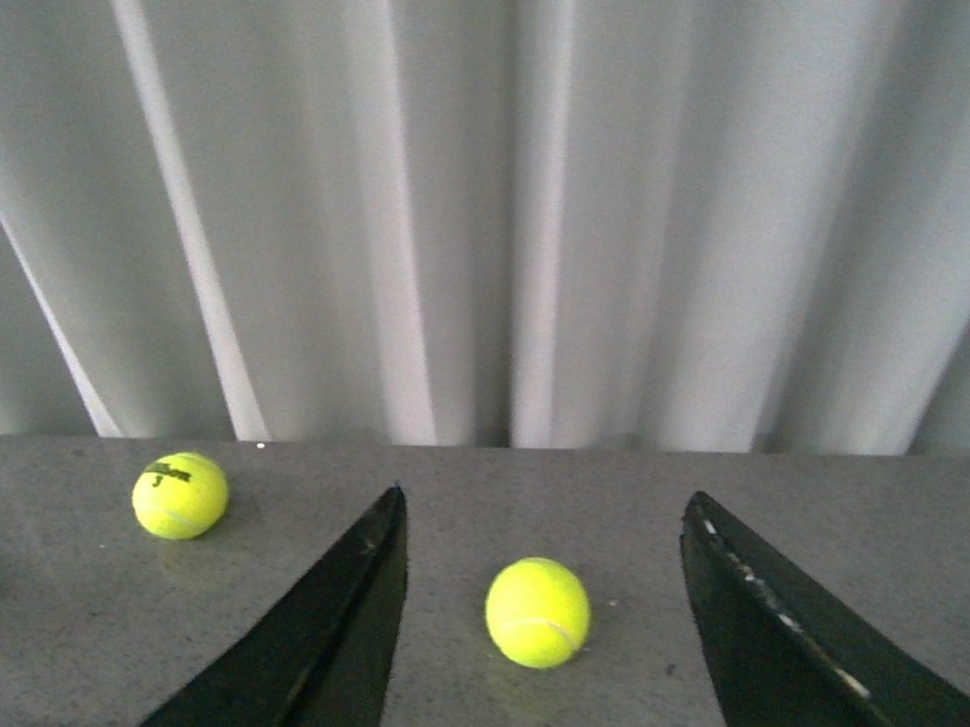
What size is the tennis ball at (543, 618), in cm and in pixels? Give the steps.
Actual span ≈ 6.7 cm
Endpoints: (499, 574), (575, 650)
Span in pixels = √((575 − 499)² + (650 − 574)²) = 107 px
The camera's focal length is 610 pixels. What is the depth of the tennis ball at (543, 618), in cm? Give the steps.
Depth = focal length × actual span ÷ span in pixels = 610 × 6.7 ÷ 107 = 38.2 cm
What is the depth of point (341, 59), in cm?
42.4
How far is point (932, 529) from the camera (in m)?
0.512
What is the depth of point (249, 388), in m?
0.563
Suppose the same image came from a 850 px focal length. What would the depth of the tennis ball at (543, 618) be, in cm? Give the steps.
Depth = focal length × actual span ÷ span in pixels = 850 × 6.7 ÷ 107 = 53.2 cm
